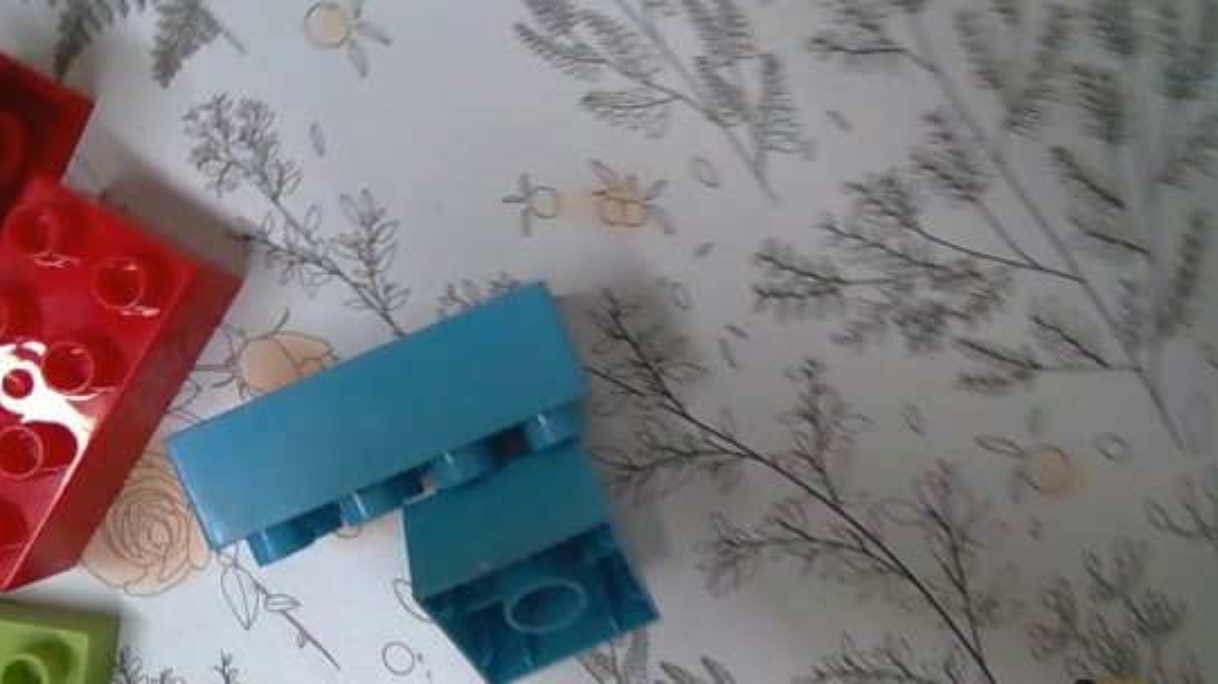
the small blue brick at pixel (521, 565) - width:
3 cm
the red lego at pixel (84, 318) depth estimate:
14 cm
lens-to-small blue brick at pixel (521, 565) distance:
14 cm
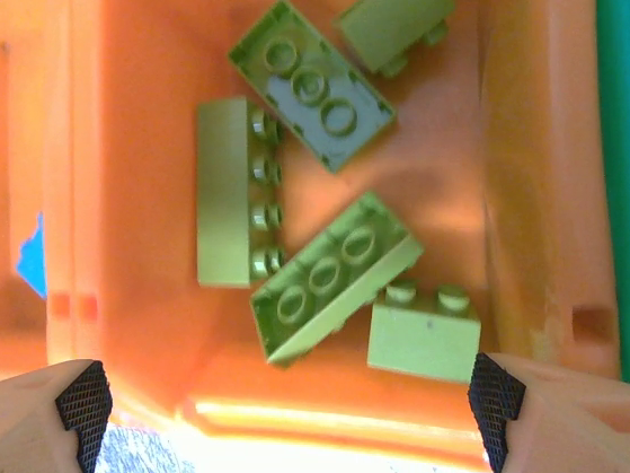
the lime green lego at pixel (320, 96) - width:
3 cm
the orange bin at pixel (68, 120) depth estimate:
11 cm
lens-to-lime green lego at pixel (320, 96) distance:
16 cm
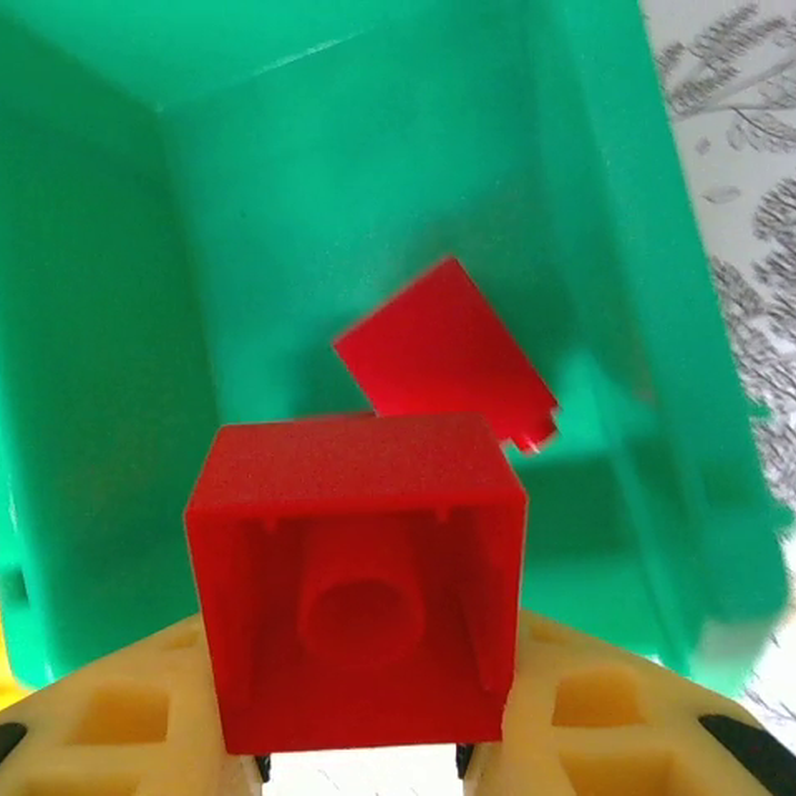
the red lego at pixel (355, 543) - width:
3 cm
the red lego at pixel (355, 543) depth estimate:
7 cm
lens-to-green container distance:
18 cm
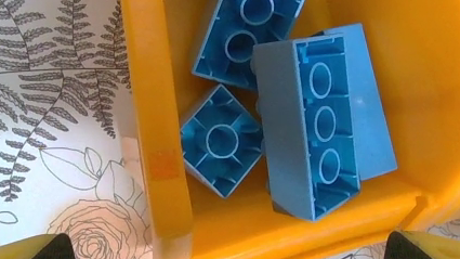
the blue brick at pixel (221, 134) - width:
3 cm
the blue brick at pixel (221, 134) depth estimate:
17 cm
